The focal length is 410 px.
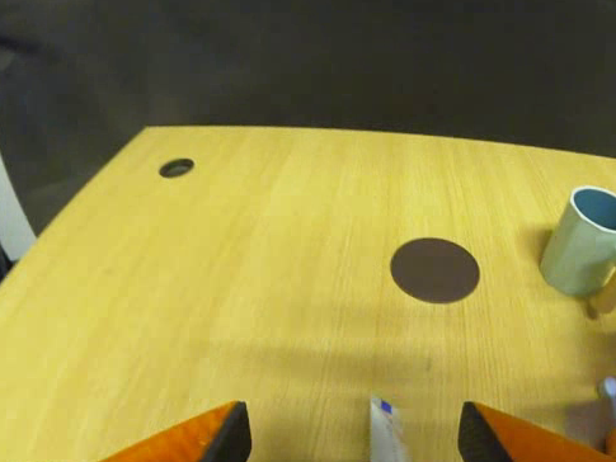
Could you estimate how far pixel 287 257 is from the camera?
1.454 ft

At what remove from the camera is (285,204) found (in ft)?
1.701

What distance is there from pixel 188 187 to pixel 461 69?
0.449m

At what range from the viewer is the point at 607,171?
1.797 feet

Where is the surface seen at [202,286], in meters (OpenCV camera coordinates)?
(-0.111, 0.065, 0.414)

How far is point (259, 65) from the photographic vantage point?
23.40 inches

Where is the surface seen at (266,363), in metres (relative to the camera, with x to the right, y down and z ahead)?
(-0.039, 0.132, 0.338)

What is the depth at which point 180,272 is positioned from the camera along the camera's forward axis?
432mm

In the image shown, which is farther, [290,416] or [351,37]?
[351,37]

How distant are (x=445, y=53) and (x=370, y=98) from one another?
0.144 metres

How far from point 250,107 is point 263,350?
476 millimetres

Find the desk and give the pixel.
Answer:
(250, 277)

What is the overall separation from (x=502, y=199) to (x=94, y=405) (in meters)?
0.555

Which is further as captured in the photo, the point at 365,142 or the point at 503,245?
the point at 365,142

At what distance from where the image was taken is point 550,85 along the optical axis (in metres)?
0.515

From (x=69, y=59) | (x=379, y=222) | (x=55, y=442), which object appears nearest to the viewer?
(x=55, y=442)

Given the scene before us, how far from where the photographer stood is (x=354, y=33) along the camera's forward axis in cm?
52.8

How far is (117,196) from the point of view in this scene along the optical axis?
562 mm
